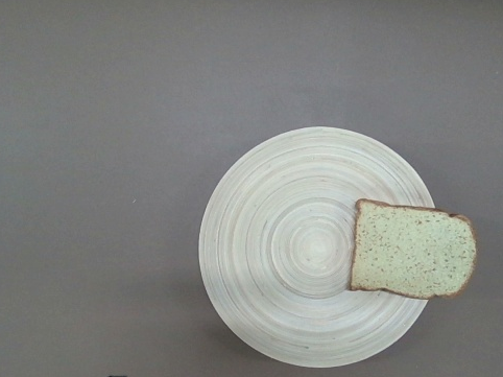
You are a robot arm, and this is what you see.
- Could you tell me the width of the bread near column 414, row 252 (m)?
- 0.14m
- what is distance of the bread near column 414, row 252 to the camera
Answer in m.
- 0.48m
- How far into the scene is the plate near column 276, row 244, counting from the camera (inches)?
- 21in
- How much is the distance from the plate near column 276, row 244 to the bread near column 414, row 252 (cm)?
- 17cm
